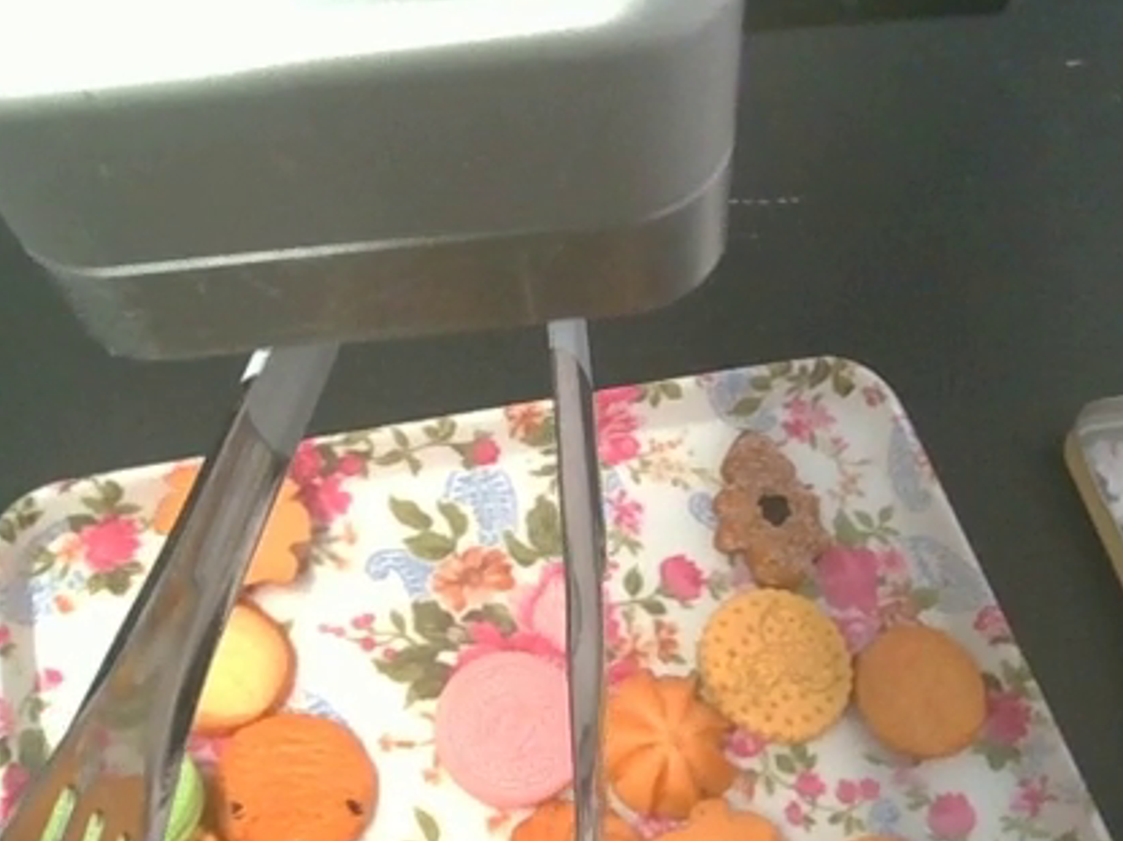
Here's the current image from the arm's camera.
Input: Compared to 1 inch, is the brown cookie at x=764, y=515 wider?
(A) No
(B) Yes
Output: (B) Yes
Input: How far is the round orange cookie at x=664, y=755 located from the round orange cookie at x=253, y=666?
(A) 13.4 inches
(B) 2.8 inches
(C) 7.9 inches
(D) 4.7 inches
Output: (D) 4.7 inches
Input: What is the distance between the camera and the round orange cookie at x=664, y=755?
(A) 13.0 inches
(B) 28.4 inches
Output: (A) 13.0 inches
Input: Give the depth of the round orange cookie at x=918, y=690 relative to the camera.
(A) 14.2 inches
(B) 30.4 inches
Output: (A) 14.2 inches
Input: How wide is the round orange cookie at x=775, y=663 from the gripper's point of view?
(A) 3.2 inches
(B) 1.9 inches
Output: (B) 1.9 inches
